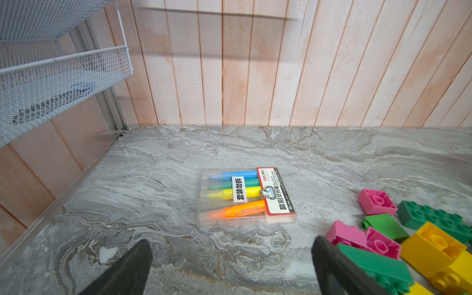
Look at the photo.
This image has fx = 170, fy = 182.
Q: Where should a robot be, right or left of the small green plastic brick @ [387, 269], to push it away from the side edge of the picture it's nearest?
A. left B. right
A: B
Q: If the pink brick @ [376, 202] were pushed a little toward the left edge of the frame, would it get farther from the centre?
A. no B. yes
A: A
